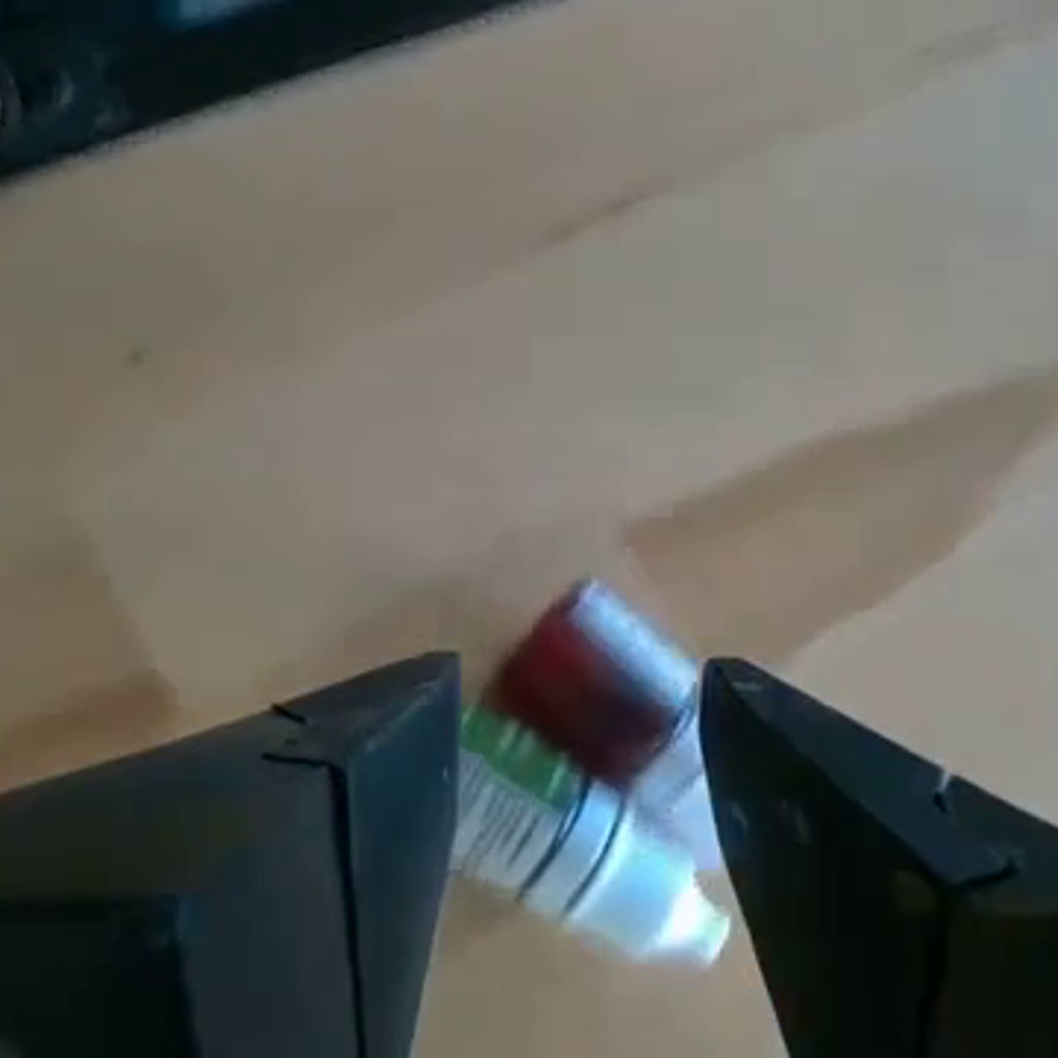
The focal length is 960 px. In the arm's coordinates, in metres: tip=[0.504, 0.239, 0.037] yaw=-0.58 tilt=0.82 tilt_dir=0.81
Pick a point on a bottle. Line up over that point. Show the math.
Bottle: at (553, 841)
Where the gripper would land: (548, 738)
Offset right in the picture ≈ -0.001 m
Offset up in the picture ≈ -0.014 m
Picture right, in the arm's axes = (cos(yaw), sin(yaw)) = (cos(-0.58), sin(-0.58)) = (0.836, -0.548)
Picture up, in the arm's axes = (-sin(yaw), cos(yaw)) = (0.548, 0.836)
Move = offset right · picture right + offset up · picture up = -0.001 · (0.836, -0.548) + (-0.014) · (0.548, 0.836) = (-0.009, -0.011) m
Goal = tip + move = (0.504, 0.239) + (-0.009, -0.011) = (0.495, 0.228) m
Distance to move = √((-0.009)² + (-0.011)²) = 0.014 m
Lined up before the move (within 0.02 m)? 0.014 < 0.02, so yes
